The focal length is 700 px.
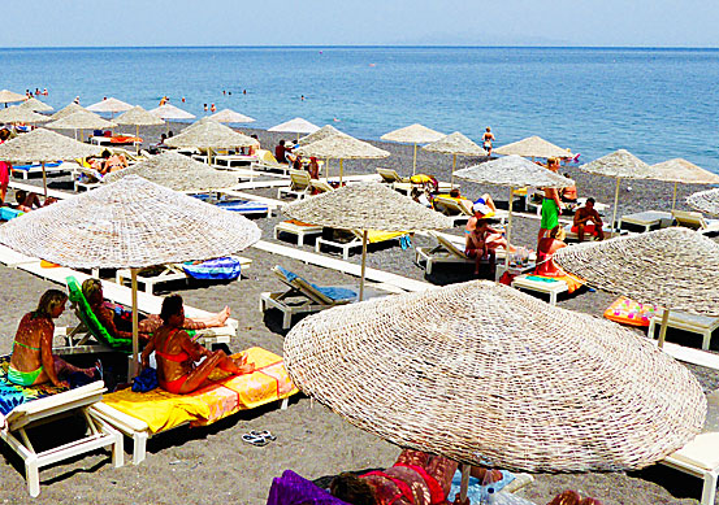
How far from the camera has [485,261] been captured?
1192 cm

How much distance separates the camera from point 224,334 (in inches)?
311

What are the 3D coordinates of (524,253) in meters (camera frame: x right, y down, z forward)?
(2.91, 0.03, 12.74)

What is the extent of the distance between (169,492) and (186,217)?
8.54ft

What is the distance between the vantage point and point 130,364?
704 cm

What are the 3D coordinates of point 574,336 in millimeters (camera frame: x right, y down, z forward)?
(1150, 457, 3880)

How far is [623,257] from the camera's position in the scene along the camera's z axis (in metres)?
6.70

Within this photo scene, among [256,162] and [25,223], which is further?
[256,162]

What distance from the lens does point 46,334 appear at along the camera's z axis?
5.68 metres

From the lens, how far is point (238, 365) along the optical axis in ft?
22.8

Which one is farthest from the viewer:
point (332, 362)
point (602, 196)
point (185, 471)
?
point (602, 196)

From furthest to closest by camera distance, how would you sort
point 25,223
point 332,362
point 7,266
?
point 7,266
point 25,223
point 332,362

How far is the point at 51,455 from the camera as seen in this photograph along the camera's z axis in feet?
17.0

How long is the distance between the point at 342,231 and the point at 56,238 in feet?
27.2

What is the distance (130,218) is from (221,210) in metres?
1.22

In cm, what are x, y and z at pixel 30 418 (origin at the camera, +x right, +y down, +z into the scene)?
(-264, 134, 539)

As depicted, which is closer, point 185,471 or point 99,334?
point 185,471

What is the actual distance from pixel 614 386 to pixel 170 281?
8.11 metres

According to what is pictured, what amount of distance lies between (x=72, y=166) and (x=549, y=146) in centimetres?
1523

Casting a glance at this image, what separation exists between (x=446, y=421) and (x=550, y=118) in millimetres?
62011

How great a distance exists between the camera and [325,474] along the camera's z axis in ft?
18.6

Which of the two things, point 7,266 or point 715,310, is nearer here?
point 715,310

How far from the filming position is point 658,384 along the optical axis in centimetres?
398
